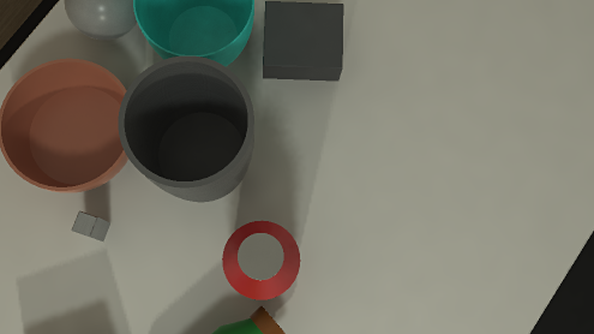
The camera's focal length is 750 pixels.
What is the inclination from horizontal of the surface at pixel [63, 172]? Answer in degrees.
0°
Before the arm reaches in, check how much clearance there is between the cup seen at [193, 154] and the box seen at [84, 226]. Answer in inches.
2.0 inches
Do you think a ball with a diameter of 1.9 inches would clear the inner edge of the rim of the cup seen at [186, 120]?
Yes
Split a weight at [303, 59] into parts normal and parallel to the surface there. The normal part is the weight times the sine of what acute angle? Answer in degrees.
89°
